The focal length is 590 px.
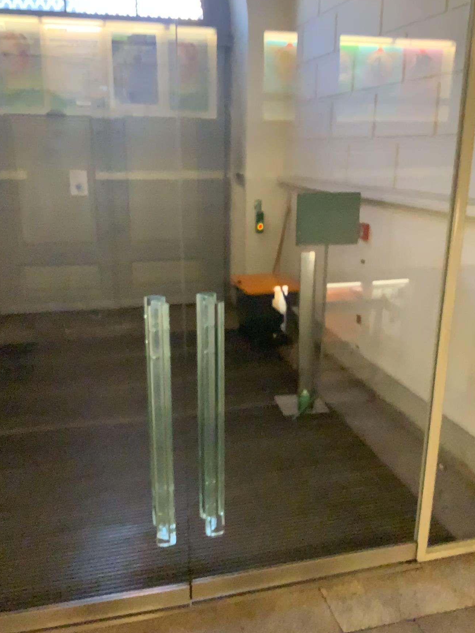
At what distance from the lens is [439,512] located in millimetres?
3591

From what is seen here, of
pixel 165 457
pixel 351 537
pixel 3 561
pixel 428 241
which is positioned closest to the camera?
pixel 165 457

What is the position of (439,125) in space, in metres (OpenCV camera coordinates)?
(1.40, -1.32, 4.08)

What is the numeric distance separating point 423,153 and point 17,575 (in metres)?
3.76

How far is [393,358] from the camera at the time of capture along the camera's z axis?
4.85 meters

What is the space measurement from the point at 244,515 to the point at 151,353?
1479mm

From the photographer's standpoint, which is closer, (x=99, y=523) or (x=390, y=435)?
(x=99, y=523)

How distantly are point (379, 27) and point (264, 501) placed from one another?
3.79m

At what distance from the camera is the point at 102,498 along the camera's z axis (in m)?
3.74

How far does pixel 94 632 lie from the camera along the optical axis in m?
2.70

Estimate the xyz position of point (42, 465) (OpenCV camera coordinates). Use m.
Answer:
(-1.37, 1.04, 4.10)

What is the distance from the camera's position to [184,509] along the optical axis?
2.81m

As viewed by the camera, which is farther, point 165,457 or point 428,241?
point 428,241

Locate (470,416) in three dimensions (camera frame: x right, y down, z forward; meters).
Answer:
(1.56, 0.67, 3.96)

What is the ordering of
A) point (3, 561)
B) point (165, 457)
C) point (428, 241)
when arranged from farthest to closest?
point (428, 241)
point (3, 561)
point (165, 457)

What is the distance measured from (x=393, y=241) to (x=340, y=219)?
21.0 inches

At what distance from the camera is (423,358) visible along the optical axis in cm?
448

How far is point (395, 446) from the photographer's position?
4355 mm

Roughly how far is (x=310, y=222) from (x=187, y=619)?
298cm

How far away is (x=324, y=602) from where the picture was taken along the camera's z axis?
2.88m

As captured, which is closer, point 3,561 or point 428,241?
point 3,561

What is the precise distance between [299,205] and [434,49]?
1.43 meters

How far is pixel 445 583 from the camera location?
301 cm
